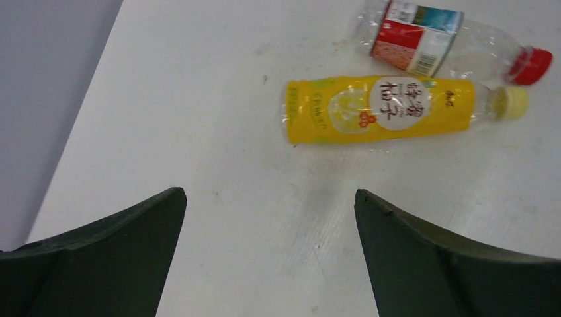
If this photo were rotated a quarter turn clockwise, which part would the red cap at (534, 59) end up in, top or bottom? Answer: bottom
In a 180-degree rotated copy of this photo, is the gripper to the left of the yellow cap at (511, 100)? Answer: no
